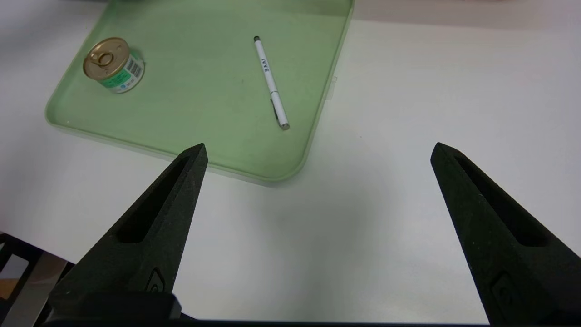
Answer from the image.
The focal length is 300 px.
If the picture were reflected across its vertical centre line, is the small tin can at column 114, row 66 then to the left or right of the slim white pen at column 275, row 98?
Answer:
Right.
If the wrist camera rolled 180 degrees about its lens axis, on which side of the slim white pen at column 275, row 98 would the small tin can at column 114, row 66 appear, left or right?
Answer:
Right.
